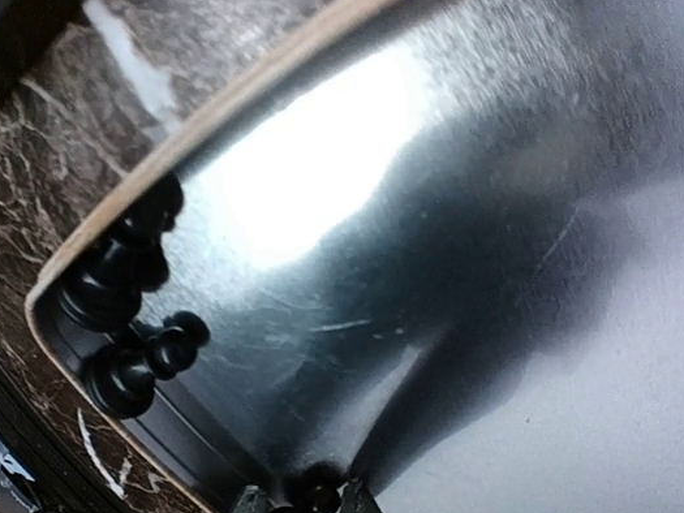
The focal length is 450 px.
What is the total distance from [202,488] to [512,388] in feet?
0.221

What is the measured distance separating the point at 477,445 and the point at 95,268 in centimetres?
7.2

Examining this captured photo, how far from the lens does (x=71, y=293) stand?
6.1 cm

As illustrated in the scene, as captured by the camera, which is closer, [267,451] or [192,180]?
[192,180]

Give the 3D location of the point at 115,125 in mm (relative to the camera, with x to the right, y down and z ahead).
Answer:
(-35, -21, 61)

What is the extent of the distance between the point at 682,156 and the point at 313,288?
54 mm

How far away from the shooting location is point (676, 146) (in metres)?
0.042

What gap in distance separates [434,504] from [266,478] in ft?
0.131

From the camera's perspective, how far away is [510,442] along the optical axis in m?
0.071

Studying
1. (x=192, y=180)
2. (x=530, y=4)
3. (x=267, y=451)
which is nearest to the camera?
(x=530, y=4)

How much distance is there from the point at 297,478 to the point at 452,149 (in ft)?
0.261

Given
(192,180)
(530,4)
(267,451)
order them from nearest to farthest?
(530,4) → (192,180) → (267,451)

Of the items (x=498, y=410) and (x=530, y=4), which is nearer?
(x=530, y=4)

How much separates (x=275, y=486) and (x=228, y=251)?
0.211ft

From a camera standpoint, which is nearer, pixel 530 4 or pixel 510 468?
pixel 530 4

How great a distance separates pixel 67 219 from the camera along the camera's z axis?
74 millimetres

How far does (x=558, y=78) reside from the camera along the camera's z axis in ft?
0.141

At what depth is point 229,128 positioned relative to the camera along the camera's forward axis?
5.7 centimetres

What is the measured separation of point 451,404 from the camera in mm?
70

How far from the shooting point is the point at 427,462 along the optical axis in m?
0.079

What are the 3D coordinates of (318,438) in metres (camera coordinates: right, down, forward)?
(-0.004, 0.036, 0.083)

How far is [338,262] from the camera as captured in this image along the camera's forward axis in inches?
2.45

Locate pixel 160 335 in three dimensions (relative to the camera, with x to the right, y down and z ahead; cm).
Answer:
(-3.2, 1.4, 7.3)
